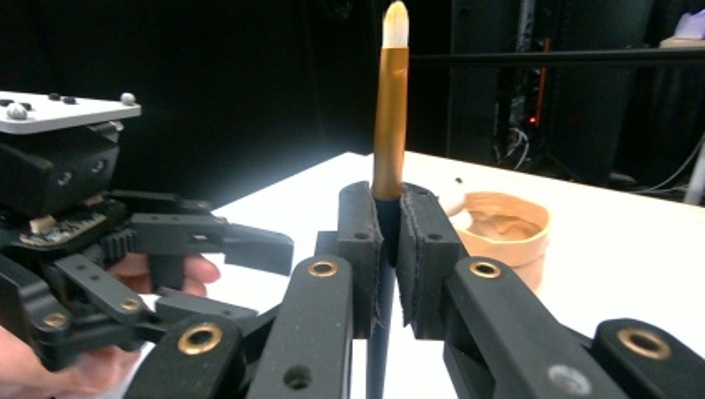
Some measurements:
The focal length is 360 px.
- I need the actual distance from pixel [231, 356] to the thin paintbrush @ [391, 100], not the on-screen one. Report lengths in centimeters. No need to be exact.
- 7 cm
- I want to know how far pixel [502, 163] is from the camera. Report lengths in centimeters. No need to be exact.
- 192 cm
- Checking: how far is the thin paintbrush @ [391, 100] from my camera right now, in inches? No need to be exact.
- 3 in
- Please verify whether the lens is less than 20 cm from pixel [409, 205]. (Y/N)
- Y
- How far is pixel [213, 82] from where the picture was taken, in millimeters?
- 1084 mm
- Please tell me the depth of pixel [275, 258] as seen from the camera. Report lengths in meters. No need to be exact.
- 0.20 m
